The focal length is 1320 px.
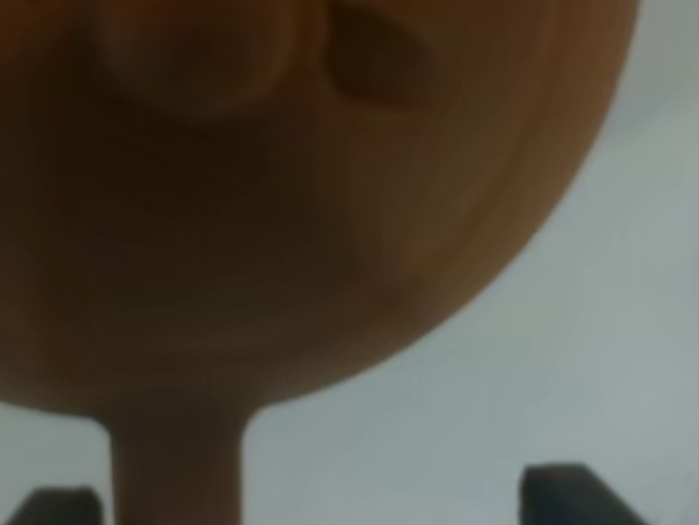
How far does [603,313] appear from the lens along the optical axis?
0.193m

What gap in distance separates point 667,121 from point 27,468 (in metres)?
0.099

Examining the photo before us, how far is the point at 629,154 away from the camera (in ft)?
0.600

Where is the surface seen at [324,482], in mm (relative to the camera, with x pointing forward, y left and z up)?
(195, 4, -32)

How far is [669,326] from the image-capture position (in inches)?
7.71

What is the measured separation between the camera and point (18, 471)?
0.599ft

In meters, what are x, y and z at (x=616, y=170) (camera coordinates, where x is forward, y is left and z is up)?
(0.183, -0.036, 0.013)

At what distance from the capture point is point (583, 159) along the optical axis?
0.176 metres

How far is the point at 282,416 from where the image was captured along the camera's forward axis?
0.189 metres

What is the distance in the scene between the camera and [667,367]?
0.199 metres

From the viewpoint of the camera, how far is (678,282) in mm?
193

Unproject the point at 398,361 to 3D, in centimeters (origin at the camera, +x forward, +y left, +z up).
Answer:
(18.9, -0.7, -1.4)

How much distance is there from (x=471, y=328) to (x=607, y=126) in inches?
1.33

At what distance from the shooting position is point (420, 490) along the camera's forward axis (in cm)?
19.9

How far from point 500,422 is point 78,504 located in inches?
3.80
